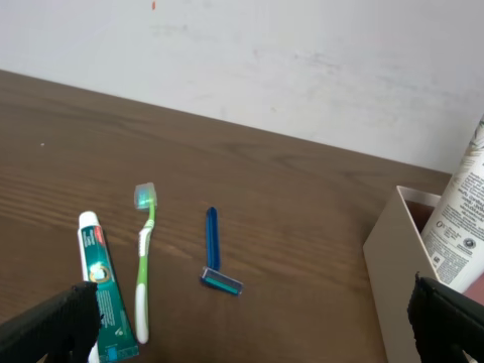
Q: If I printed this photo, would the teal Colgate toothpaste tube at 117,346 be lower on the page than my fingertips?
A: Yes.
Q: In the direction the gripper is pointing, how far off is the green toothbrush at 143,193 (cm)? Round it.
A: About 25 cm along the axis.
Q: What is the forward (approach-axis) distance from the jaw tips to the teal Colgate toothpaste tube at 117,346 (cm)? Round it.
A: 9 cm or so.
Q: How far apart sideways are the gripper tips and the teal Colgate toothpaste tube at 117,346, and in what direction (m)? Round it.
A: 0.09 m left.
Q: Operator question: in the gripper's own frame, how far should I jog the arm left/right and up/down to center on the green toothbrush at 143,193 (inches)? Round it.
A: Shift 5 in left and 4 in down.
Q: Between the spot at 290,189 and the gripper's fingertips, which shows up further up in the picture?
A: The spot at 290,189 is further up in the picture.
